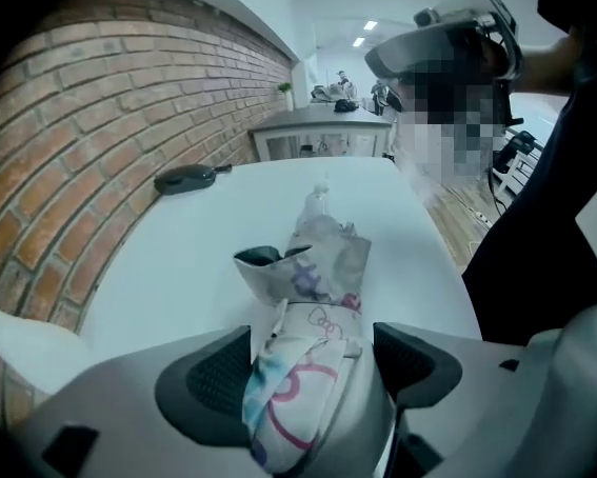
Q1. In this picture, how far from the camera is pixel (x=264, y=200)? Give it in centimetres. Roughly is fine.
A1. 27 cm

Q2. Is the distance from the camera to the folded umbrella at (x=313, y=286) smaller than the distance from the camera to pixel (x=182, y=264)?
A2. yep

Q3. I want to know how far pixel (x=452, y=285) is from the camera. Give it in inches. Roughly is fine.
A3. 5 in

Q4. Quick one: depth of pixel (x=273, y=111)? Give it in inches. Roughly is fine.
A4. 45 in

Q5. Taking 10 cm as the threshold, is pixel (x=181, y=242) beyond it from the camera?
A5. yep

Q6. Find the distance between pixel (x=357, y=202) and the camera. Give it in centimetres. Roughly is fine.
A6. 23 cm

